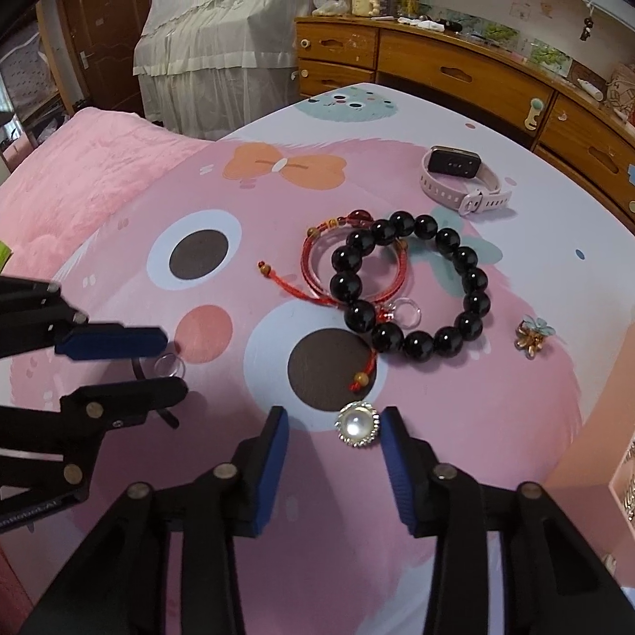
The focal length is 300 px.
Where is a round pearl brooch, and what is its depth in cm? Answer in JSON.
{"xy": [357, 425], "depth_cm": 12.7}
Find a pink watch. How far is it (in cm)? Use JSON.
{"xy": [455, 169], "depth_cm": 19.9}
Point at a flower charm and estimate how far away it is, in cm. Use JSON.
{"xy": [531, 335], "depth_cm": 13.8}
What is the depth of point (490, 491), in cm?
7.0
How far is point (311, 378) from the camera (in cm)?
13.7
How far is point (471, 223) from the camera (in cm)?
18.2
